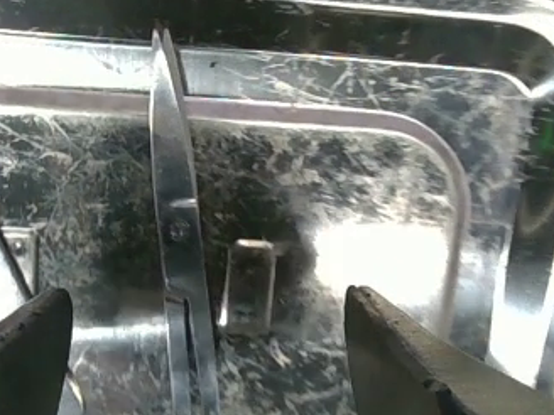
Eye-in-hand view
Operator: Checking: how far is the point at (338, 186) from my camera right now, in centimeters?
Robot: Maybe 17.0 centimeters.
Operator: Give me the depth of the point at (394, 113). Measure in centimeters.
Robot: Around 16.8 centimeters.
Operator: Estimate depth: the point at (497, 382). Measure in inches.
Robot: The camera is 3.7 inches from the point at (497, 382).
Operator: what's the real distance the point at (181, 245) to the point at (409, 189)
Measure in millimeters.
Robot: About 61 millimeters apart.
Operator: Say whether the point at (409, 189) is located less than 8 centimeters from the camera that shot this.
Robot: no
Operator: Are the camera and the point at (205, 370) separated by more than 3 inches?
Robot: yes
